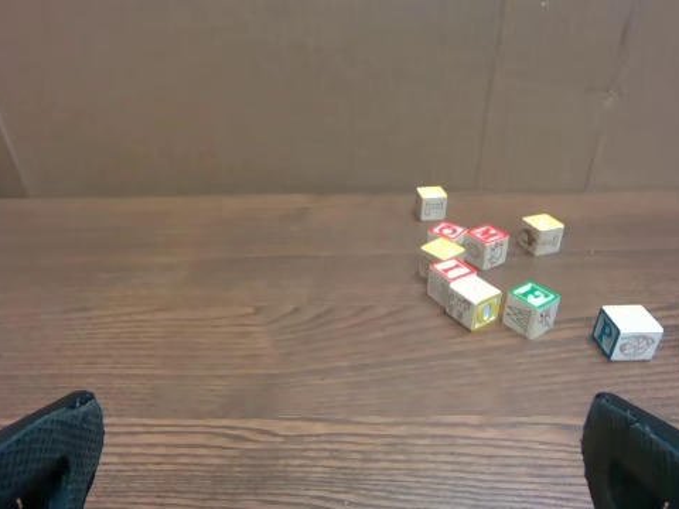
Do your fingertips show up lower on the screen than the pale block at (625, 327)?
Yes.

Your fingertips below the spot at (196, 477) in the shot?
No.

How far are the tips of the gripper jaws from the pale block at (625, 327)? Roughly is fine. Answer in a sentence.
The pale block at (625, 327) sits 31 centimetres from the gripper's fingertips.

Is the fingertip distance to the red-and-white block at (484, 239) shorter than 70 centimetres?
Yes.

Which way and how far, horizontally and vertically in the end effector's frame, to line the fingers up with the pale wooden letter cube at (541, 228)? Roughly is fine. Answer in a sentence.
In gripper coordinates, pointing the fingers straight at the pale wooden letter cube at (541, 228) calls for a shift of 20 centimetres right and 10 centimetres down.

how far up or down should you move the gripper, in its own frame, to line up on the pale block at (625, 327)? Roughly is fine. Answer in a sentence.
In gripper coordinates, the vertical correction needed to align with the pale block at (625, 327) is 12 centimetres down.

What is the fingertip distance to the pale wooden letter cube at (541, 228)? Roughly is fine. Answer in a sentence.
The separation between the fingertips and the pale wooden letter cube at (541, 228) measures 42 centimetres.

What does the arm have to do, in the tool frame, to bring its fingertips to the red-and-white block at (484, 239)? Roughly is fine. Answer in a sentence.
In the end effector's own frame, reaching the red-and-white block at (484, 239) takes a move of 14 centimetres right, 11 centimetres down and 33 centimetres forward.

